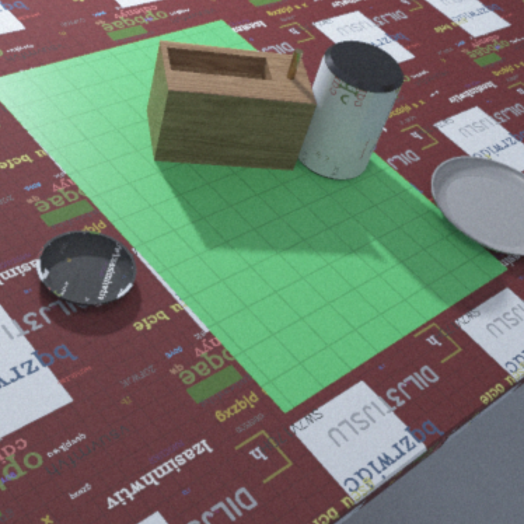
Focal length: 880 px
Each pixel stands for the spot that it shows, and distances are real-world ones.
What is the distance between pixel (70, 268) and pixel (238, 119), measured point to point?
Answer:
203 millimeters.
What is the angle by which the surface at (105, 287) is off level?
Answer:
1 degree.
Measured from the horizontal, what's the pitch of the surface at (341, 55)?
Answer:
0 degrees.
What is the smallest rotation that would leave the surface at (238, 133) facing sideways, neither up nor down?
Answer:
0 degrees.
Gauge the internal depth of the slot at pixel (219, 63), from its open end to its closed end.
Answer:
18 millimeters.
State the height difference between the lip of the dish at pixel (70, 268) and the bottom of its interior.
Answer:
11 millimeters.
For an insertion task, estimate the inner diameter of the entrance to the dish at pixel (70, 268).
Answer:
70 millimeters.
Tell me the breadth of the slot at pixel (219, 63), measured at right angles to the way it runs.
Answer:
34 millimeters.
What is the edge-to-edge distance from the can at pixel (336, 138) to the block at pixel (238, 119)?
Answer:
5 millimeters.
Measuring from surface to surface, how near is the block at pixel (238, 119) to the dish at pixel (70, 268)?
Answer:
117 millimeters.
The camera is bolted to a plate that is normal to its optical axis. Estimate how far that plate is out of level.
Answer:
45 degrees.
